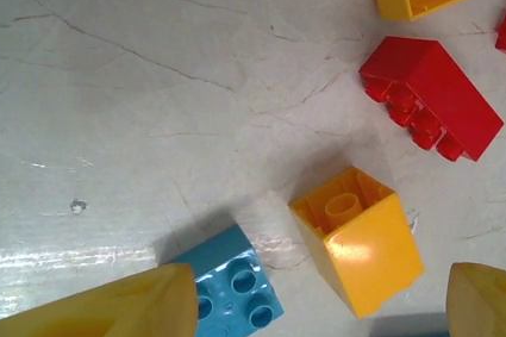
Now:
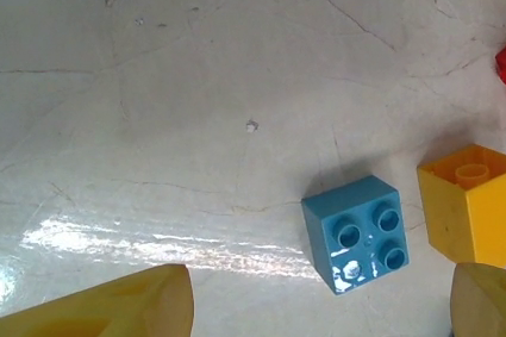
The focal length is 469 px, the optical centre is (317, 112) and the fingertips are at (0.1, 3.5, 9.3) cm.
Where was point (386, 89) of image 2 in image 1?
[232, 134]
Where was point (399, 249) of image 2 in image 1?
[264, 306]
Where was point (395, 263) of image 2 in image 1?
[262, 320]
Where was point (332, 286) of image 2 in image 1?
out of view
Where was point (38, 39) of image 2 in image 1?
out of view
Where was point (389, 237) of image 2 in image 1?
[253, 294]
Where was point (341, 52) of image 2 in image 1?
[167, 107]
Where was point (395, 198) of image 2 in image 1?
[251, 254]
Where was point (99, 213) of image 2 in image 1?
out of view
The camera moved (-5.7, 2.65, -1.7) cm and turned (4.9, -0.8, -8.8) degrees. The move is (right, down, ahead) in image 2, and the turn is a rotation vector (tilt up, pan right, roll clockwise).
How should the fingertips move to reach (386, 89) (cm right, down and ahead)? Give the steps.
Match in image 1: (232, 134)
Lens distortion: small
Without the rotation = (232, 134) rotated by (-4.9, 0.8, 8.8) degrees = (233, 161)
Parallax in x = 233 - 386 = -153 px
Pixels from centre = 233 - 317 = -84 px
Depth = (focal length · move right - pixels from centre · move ahead) / parallax = (469 · (-5.7) - (-84) · (-1.7)) / (-153) = (-2673.3 - 142.8) / (-153) = -2816.1 / (-153) = 18.4 cm
Right of the camera = (x - centre x) · depth / focal length = (386 - 317) · 18.4 / 469 = 2.7 cm
Down from the camera = (y - centre y) · depth / focal length = (89 - 112) · 18.4 / 469 = -0.9 cm
From the fingertips = (right, down, depth) - fingertips = (2.7, -0.9, 18.4) - (0.1, 3.5, 9.3) = (2.6, -4.4, 9.1) cm
If I closed now, would that point be between the fingertips? no
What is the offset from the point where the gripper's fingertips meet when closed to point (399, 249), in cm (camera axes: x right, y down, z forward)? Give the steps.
Match in image 1: (264, 306)
Lens distortion: small
Without the rotation = (264, 306) rotated by (-4.9, 0.8, 8.8) degrees = (235, 344)
Parallax in x = 235 - 399 = -164 px
Pixels from centre = 235 - 317 = -82 px
Depth = (focal length · move right - pixels from centre · move ahead) / parallax = (469 · (-5.7) - (-82) · (-1.7)) / (-164) = (-2673.3 - 139.4) / (-164) = -2812.7 / (-164) = 17.2 cm
Right of the camera = (x - centre x) · depth / focal length = (399 - 317) · 17.2 / 469 = 3.0 cm
Down from the camera = (y - centre y) · depth / focal length = (249 - 112) · 17.2 / 469 = 5.0 cm
From the fingertips = (right, down, depth) - fingertips = (3.0, 5.0, 17.2) - (0.1, 3.5, 9.3) = (2.9, 1.5, 7.9) cm
If I closed now, would that point be between the fingertips? no
